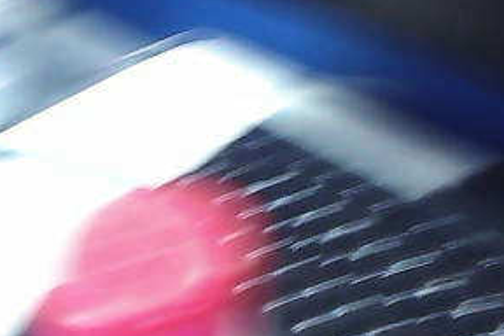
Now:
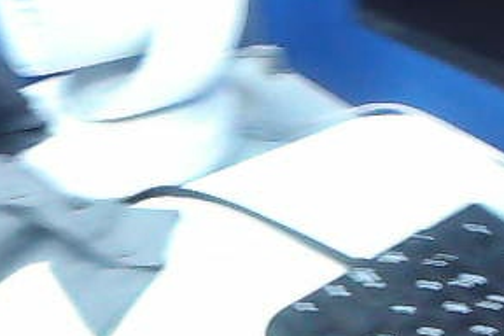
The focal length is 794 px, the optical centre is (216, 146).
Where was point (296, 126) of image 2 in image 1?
[77, 77]
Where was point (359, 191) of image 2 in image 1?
[152, 127]
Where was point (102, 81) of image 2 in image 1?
out of view
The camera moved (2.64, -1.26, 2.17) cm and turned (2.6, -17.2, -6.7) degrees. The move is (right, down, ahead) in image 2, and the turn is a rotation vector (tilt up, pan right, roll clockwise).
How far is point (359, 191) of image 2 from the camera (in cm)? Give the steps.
Match in image 1: (152, 127)
Lens distortion: small
Corrected for the turn = (152, 127) rotated by (-2.6, 17.2, 6.7) degrees = (393, 170)
Parallax in x = 393 − 359 = 34 px
Pixels from centre = 393 − 216 = 177 px
Depth = (focal length × move right − pixels from centre × move ahead) ÷ parallax = (794 × 2.64 − 177 × 2.17) ÷ 34 = (2096.16 − 384.09) ÷ 34 = 1712.07 ÷ 34 = 50.4 cm
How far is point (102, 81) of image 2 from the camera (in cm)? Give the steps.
Match in image 1: out of view, so can't triangulate
Estimated depth ≈ 58.6 cm
